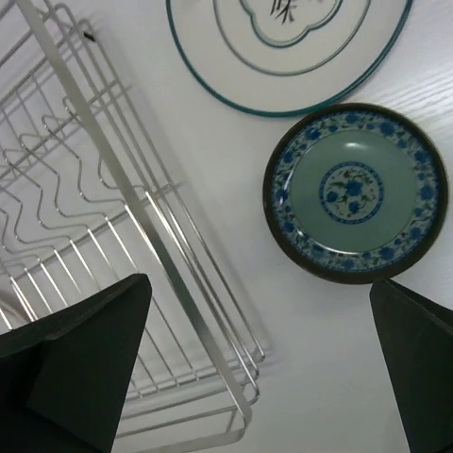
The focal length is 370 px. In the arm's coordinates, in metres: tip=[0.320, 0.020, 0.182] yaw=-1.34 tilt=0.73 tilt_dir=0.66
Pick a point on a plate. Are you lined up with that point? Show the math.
Plate: at (355, 193)
Going straight down, the gripper lands at: (336, 212)
Gap right in the image ≈ 0.016 m
Gap up in the image ≈ 0.018 m
Image right, in the arm's axes = (cos(yaw), sin(yaw)) = (cos(-1.34), sin(-1.34)) = (0.229, -0.973)
Image up, in the arm's axes = (-sin(yaw), cos(yaw)) = (0.973, 0.229)
Move = gap right × image right + gap up × image up = 0.016 × (0.229, -0.973) + 0.018 × (0.973, 0.229) = (0.021, -0.011) m
Goal = tip + move = (0.320, 0.020) + (0.021, -0.011) = (0.341, 0.009) m
Length of the move = √(0.021² + (-0.011)²) = 0.024 m
Lined up (within 0.02 m)? 0.024 ≥ 0.02, so no
